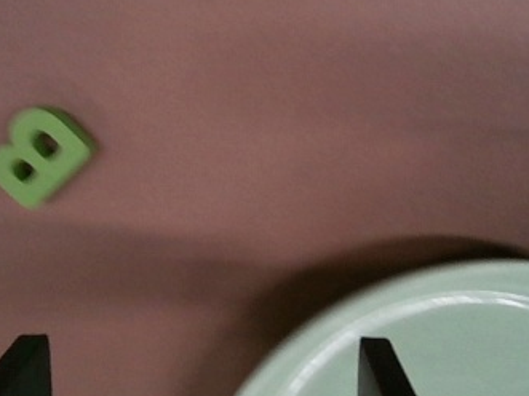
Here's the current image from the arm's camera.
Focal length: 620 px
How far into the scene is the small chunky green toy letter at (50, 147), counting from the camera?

Estimated at 8.2 inches.

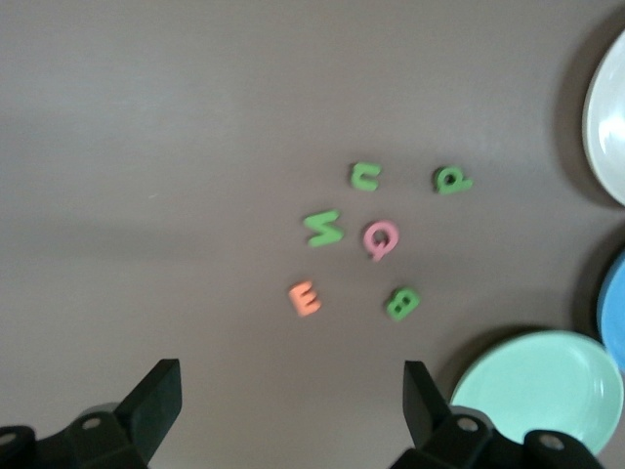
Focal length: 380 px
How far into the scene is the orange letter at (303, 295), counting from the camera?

Estimated at 15.0 inches.

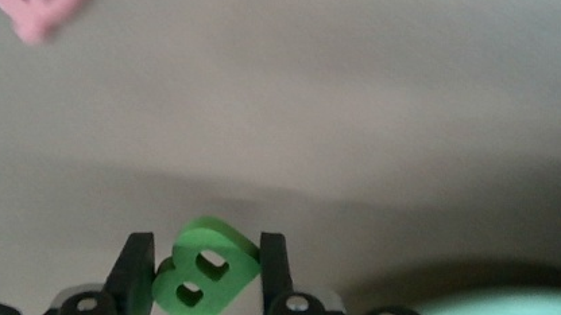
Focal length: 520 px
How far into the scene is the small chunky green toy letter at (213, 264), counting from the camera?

Estimated at 6.3 inches.

